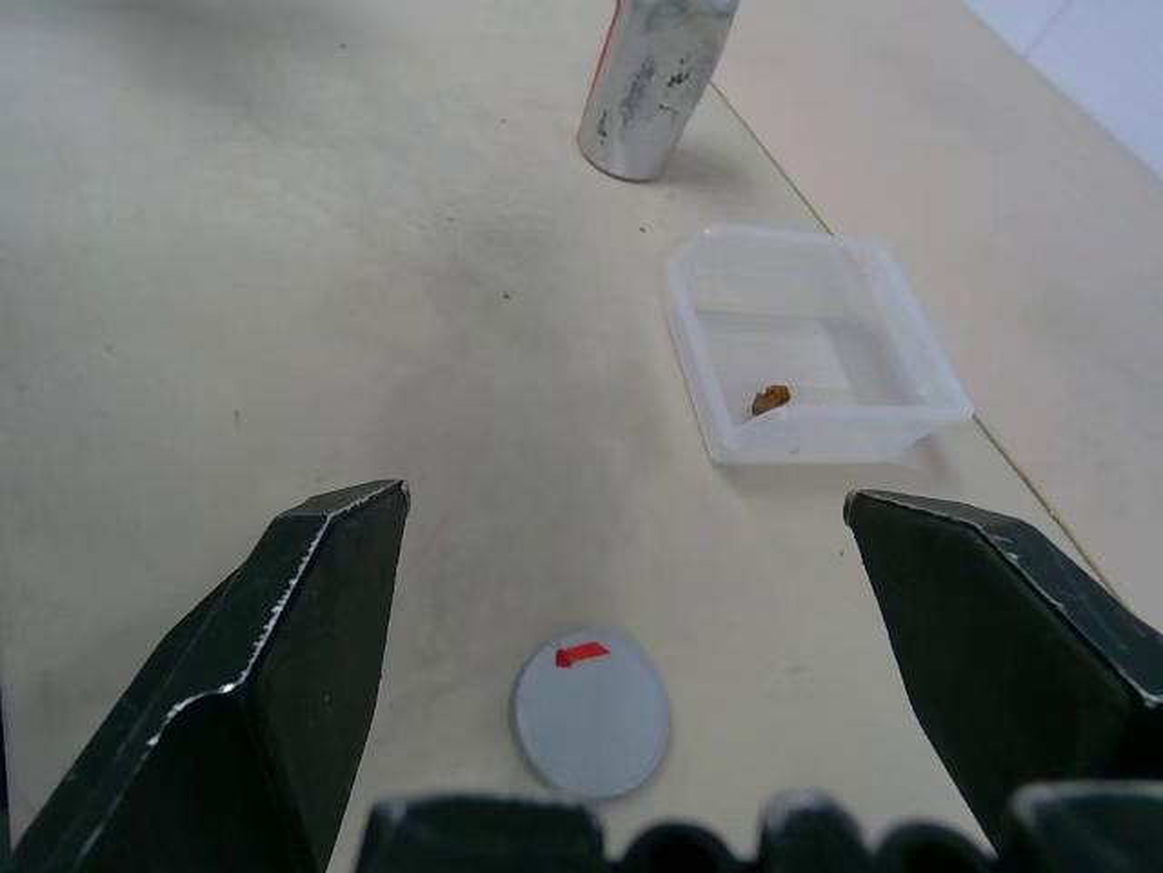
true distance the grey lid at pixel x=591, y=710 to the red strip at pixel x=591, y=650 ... 19 millimeters
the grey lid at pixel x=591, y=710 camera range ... 218 millimeters
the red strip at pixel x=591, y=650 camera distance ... 229 millimeters
